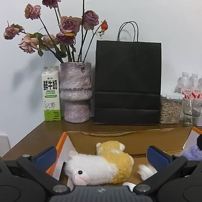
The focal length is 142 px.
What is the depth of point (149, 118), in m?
0.538
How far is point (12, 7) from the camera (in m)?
0.534
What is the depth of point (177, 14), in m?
0.508
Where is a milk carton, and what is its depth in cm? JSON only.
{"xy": [51, 95], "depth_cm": 56.1}
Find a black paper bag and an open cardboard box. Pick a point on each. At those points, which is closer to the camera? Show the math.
Black paper bag: at (128, 83), depth ~ 51.7 cm
Open cardboard box: at (128, 137), depth ~ 31.9 cm
Comparison: 31.9 < 51.7
Closer to the camera: open cardboard box
